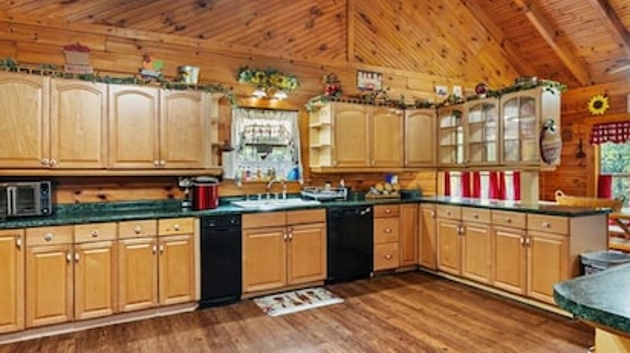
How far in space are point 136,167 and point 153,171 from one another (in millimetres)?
153

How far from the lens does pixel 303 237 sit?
14.7ft

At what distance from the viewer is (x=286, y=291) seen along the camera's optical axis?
4476mm

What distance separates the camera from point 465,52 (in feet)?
21.6

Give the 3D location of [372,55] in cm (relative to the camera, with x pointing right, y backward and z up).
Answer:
(81, -580, 170)

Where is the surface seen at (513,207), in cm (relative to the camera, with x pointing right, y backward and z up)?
(202, -420, -31)

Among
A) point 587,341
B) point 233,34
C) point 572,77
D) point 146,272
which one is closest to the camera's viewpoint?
point 587,341

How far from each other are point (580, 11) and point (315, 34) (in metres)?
3.84

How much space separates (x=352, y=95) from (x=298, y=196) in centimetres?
154

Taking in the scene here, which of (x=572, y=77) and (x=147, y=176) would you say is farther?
(x=572, y=77)

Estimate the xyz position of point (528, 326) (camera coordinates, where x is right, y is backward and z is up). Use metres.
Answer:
(1.80, -3.52, -1.26)

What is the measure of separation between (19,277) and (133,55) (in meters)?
2.34

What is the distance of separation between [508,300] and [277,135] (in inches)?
122

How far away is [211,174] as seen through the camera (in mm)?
4559

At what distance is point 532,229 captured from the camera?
12.9ft

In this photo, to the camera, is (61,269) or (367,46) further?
(367,46)

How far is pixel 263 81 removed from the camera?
4.87m

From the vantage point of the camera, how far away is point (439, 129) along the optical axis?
18.7 feet

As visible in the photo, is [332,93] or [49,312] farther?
[332,93]

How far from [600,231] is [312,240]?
2825 millimetres

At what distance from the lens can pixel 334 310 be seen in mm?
3931

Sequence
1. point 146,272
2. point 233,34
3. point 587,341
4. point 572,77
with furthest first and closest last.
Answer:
1. point 572,77
2. point 233,34
3. point 146,272
4. point 587,341

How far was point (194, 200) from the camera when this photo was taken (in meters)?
4.23
